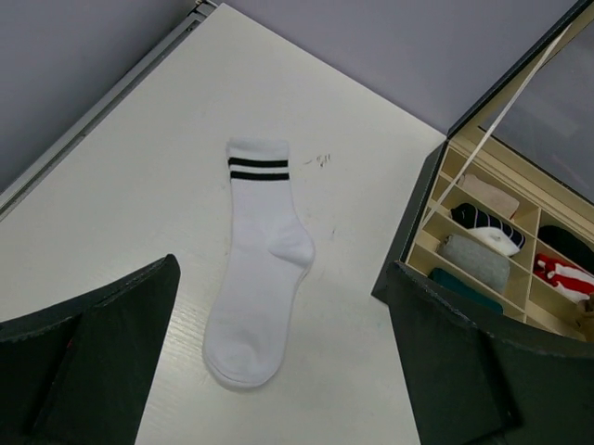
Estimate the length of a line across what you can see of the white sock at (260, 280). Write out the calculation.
Physical size ≈ 28.7 cm
Endpoints: (248, 386), (277, 141)
Apparent size = sqrt((277 - 248)^2 + (386 - 141)^2) = 247 px
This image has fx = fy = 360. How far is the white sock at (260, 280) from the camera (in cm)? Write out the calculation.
Depth = focal length * physical size / apparent size = 360 * 28.7 / 247 = 41.8 cm
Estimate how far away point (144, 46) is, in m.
0.51
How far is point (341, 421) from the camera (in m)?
0.36
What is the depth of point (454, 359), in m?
0.09
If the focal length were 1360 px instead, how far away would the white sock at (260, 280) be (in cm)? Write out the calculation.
Depth = focal length * physical size / apparent size = 1360 * 28.7 / 247 = 158.0 cm
